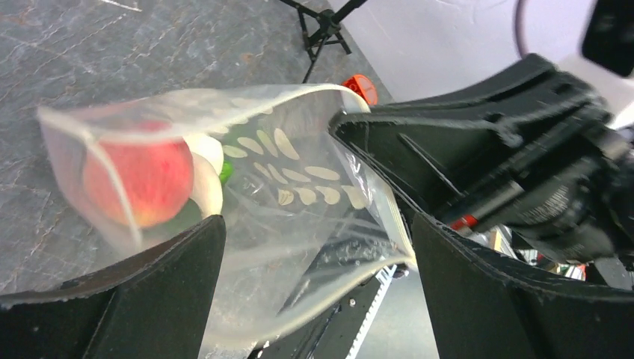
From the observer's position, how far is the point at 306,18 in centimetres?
53.1

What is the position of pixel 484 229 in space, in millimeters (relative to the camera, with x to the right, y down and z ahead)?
(91, 27, 179)

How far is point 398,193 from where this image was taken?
0.602 feet

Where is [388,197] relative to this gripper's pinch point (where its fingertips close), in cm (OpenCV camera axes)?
(4.0, -0.9, 3.6)

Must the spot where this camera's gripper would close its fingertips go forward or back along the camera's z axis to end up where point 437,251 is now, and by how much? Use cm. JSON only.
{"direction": "back", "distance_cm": 3.5}

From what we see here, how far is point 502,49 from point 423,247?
0.553 meters

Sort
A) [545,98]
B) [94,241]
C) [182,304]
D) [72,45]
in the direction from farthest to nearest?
[72,45], [94,241], [545,98], [182,304]

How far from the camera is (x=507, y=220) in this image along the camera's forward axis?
17.6 centimetres

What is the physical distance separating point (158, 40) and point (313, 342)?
0.410m

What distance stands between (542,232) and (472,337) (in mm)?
143

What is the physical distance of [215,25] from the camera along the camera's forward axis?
431 millimetres

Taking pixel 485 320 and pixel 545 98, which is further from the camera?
pixel 545 98

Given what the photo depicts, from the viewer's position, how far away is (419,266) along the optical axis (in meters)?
0.136

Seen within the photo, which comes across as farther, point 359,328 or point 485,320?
point 359,328

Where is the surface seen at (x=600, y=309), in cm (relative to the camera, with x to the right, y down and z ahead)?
(4.2, 1.9, 4.8)

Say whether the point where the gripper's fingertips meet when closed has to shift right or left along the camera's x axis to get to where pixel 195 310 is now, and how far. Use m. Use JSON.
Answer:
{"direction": "left", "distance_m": 0.042}

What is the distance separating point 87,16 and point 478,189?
0.404 meters

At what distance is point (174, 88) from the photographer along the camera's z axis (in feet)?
1.220

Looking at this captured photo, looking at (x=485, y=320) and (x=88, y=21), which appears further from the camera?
(x=88, y=21)

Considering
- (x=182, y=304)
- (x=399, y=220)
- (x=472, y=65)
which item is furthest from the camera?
(x=472, y=65)

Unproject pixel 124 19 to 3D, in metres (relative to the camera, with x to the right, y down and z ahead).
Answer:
(-0.220, -0.180, 0.356)

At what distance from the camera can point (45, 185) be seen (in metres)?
0.277

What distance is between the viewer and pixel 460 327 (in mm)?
97

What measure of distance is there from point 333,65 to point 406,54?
0.530 feet

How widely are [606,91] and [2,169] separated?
41.9cm

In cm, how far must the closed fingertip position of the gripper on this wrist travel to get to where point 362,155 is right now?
4.9

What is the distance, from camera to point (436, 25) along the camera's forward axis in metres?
0.572
